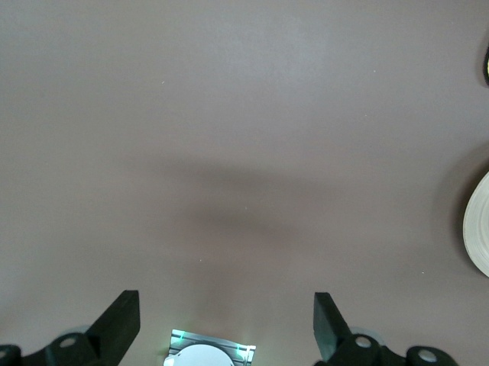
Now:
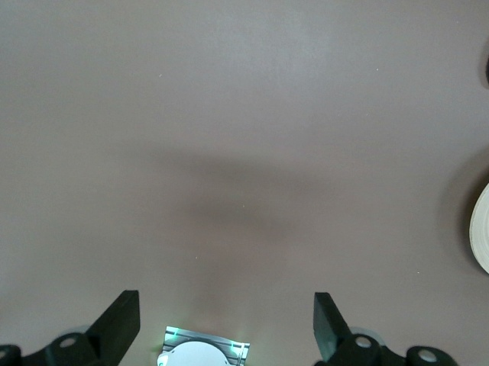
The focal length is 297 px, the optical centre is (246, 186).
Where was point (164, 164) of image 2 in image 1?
[168, 168]
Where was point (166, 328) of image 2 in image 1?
[172, 331]
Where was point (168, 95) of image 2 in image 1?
[170, 101]
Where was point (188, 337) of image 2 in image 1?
[194, 340]
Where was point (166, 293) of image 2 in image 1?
[172, 297]
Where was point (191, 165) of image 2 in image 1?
[194, 169]
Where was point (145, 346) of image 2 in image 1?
[152, 349]
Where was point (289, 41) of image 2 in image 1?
[287, 46]
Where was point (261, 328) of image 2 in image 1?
[266, 330]
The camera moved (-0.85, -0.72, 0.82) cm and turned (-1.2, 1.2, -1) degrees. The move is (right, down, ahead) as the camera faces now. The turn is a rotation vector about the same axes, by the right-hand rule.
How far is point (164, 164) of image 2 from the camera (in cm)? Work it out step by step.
In image 1: (168, 168)
Lens distortion: small
With the camera's turn undone = (168, 168) rotated by (1.2, -1.2, 1) degrees = (162, 160)
Shift in y = 160 - 164 = -4 px, too small to triangulate
Depth by eye ≈ 56.1 cm
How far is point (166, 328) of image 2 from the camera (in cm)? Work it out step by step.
In image 1: (172, 331)
Lens distortion: small
With the camera's turn undone = (172, 331) rotated by (1.2, -1.2, 1) degrees = (164, 323)
Shift in y = 323 - 328 = -5 px, too small to triangulate
Depth by eye ≈ 67.7 cm
